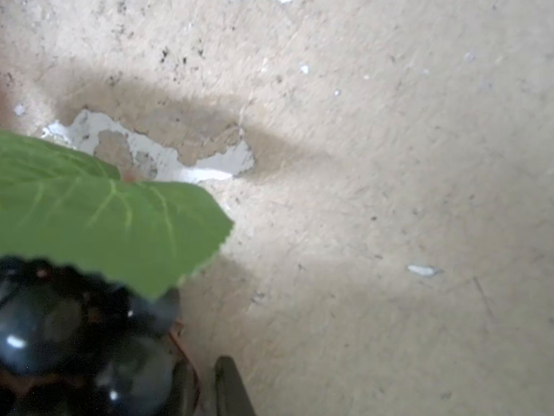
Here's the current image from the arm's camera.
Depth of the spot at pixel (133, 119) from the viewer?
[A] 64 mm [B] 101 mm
B

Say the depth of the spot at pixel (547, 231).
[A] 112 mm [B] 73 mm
A

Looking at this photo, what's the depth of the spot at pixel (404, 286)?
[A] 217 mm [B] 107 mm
B

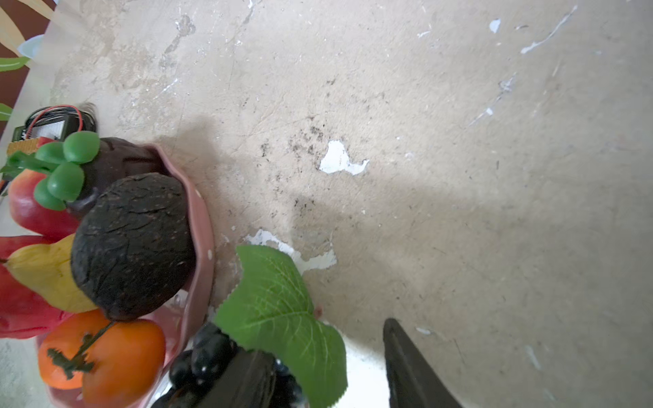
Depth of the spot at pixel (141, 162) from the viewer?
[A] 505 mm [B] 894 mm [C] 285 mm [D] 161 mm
D

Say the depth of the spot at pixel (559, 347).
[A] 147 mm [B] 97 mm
B

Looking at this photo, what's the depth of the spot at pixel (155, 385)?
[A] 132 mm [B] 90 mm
A

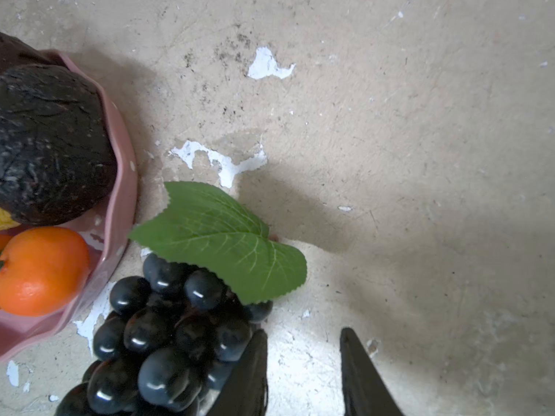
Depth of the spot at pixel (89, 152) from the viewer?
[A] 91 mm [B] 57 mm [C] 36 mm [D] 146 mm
D

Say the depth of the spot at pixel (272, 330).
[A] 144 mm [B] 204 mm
A

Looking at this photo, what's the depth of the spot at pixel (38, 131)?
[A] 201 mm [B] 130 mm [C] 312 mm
B

